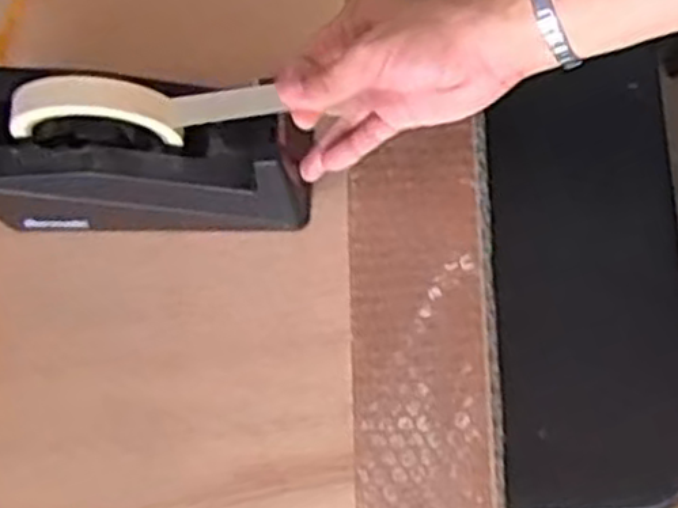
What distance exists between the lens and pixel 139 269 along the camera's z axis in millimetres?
642

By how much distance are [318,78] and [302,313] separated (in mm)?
167

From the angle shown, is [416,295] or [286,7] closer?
[416,295]

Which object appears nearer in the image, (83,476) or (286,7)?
(83,476)

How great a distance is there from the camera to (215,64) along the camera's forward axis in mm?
697

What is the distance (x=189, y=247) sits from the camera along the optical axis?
643 millimetres

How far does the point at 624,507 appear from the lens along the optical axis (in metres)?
0.594

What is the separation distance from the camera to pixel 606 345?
0.641 meters

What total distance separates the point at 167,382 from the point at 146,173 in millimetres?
136

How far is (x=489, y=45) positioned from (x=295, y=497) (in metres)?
0.293

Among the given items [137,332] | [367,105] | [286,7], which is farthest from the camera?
[286,7]

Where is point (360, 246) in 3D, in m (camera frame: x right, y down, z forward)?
(0.015, -0.005, 0.630)

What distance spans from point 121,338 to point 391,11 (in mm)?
275

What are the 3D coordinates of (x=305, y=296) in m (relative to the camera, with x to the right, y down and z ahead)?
(-0.022, 0.028, 0.628)

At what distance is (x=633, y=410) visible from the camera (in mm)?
617

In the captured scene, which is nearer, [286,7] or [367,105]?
[367,105]

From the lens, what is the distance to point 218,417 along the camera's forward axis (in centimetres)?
60.9

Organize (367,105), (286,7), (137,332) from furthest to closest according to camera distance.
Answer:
1. (286,7)
2. (137,332)
3. (367,105)

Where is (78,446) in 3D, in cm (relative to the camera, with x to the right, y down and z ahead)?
(-16.2, 12.0, 61.0)

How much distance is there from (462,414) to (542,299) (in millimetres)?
122

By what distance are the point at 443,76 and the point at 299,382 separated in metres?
0.218

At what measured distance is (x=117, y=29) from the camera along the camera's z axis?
0.696 m

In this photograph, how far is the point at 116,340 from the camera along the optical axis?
632 mm
